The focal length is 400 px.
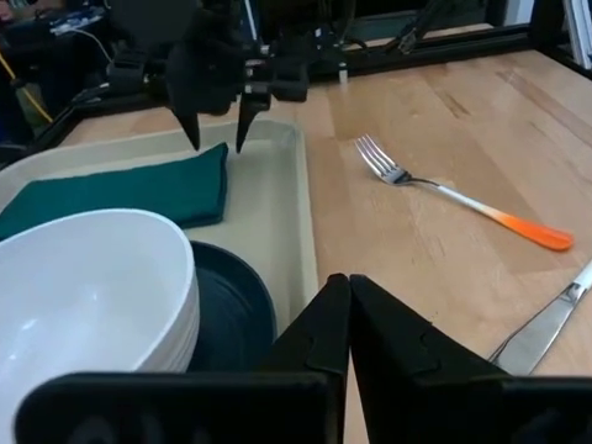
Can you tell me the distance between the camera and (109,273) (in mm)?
251

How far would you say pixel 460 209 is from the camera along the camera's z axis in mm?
332

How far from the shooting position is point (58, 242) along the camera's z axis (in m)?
0.247

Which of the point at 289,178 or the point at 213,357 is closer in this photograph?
the point at 213,357

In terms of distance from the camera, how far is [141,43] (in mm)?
288

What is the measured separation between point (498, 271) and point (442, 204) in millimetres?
85

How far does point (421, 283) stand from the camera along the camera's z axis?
0.908ft

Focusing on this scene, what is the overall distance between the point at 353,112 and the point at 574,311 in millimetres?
349

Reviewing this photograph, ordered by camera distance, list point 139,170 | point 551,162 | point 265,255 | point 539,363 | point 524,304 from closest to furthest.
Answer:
point 539,363
point 524,304
point 265,255
point 551,162
point 139,170

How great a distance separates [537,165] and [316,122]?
0.254 m

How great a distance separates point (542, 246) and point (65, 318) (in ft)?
1.067

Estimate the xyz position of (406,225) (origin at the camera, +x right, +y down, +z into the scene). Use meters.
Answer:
(0.091, 0.003, 0.327)

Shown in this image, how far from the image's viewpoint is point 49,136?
546 millimetres

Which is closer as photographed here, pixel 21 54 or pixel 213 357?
pixel 213 357

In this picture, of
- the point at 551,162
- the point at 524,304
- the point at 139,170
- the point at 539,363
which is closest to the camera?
the point at 539,363

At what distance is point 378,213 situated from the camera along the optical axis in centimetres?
34.4

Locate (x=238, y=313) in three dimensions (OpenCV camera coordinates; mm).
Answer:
(-36, 58, 253)

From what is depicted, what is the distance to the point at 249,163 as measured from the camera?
44.0 cm

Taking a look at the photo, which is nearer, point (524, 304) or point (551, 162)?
point (524, 304)

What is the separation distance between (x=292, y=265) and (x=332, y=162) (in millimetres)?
160

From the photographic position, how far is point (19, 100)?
164.4cm

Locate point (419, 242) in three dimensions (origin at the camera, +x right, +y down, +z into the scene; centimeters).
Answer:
(9.7, 1.6, 30.9)

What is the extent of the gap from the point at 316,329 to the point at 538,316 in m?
0.225
